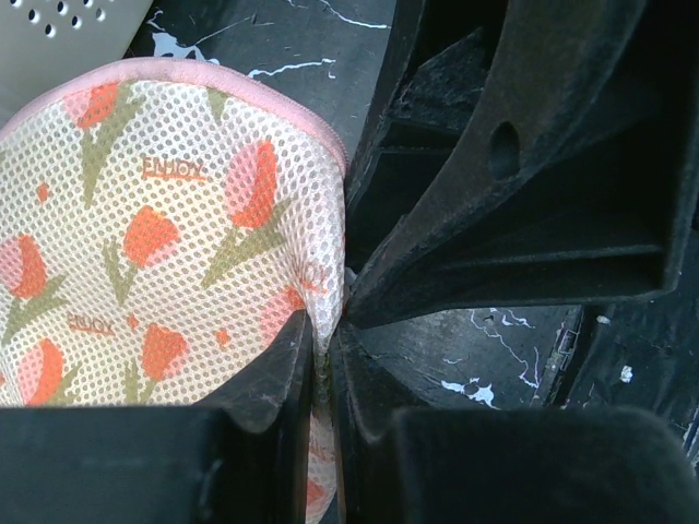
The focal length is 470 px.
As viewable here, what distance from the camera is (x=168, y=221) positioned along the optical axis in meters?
0.15

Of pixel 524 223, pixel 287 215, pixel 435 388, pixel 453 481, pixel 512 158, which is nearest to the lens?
pixel 453 481

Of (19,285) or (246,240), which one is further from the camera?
(19,285)

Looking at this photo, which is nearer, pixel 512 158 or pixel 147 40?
pixel 512 158

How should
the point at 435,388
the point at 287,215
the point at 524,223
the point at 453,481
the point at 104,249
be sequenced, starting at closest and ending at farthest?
the point at 453,481 < the point at 524,223 < the point at 287,215 < the point at 104,249 < the point at 435,388

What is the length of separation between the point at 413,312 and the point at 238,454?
0.284 ft

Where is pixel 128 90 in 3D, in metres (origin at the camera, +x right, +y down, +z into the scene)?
(-0.074, -0.057, 0.154)

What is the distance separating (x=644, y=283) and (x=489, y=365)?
0.14 metres

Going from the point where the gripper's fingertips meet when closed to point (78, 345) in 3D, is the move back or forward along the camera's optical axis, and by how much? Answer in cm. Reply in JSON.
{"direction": "forward", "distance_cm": 2.7}

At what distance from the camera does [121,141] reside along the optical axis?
155 millimetres

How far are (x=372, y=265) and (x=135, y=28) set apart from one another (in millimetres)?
195

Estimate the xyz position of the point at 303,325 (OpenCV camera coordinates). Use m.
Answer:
(-0.013, 0.018, 0.129)

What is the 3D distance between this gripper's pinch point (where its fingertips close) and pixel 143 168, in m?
0.08

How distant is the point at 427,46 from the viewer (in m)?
0.10

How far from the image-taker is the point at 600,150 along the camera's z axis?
8.4cm

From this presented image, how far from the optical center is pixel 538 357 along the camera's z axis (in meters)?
0.24

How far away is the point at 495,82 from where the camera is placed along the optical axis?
73 mm

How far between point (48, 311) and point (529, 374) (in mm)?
216

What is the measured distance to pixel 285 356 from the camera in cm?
10.4

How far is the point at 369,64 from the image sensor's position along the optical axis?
24.2 centimetres

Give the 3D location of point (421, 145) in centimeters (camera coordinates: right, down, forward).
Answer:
(1.8, -3.0, 12.2)

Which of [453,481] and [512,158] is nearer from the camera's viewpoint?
[453,481]

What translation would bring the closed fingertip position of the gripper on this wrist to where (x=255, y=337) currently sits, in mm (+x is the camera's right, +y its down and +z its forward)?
(-23, 5, 7)

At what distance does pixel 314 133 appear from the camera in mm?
139

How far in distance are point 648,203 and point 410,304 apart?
0.06 metres

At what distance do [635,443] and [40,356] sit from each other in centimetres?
20.4

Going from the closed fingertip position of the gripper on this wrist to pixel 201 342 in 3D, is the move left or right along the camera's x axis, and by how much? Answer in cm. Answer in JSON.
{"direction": "left", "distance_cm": 4.3}
